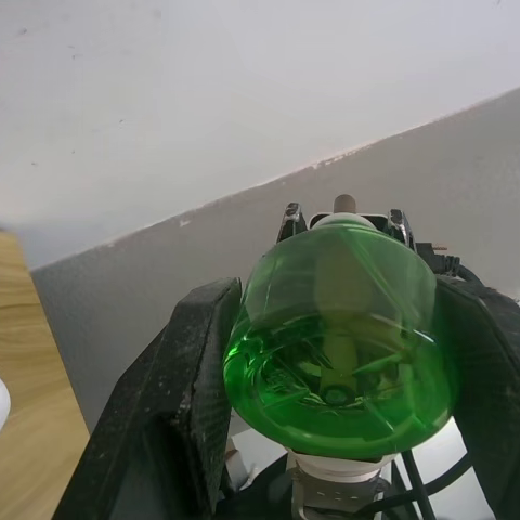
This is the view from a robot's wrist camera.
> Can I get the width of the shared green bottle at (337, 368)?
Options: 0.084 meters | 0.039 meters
0.039 meters
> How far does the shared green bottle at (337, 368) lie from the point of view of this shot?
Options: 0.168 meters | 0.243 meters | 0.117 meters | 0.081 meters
0.081 meters
